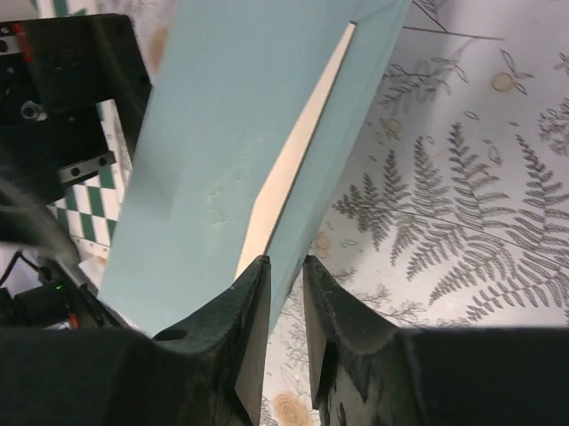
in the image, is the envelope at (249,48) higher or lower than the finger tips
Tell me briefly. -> The envelope at (249,48) is higher in the image.
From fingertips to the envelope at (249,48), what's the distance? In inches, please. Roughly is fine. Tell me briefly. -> The gap from the gripper tips to the envelope at (249,48) is around 4 inches.
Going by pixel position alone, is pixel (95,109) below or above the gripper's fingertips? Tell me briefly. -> Pixel (95,109) appears above the gripper's fingertips in the camera image.
